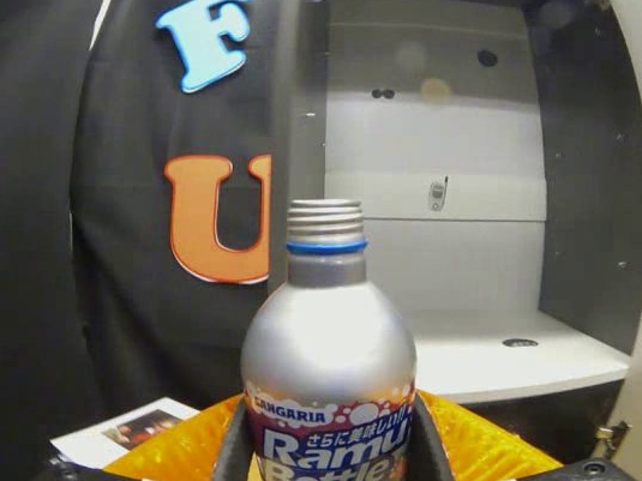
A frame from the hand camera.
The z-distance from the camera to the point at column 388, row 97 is 54 centimetres.
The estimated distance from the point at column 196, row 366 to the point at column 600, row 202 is 80 centimetres.
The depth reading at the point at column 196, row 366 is 76 centimetres.
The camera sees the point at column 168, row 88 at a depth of 77 centimetres.
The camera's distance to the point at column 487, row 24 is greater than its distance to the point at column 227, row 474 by 43 centimetres.
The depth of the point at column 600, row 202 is 36 centimetres.
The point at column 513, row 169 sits 52 centimetres from the camera.
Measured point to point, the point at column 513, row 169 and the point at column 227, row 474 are 57 centimetres apart.
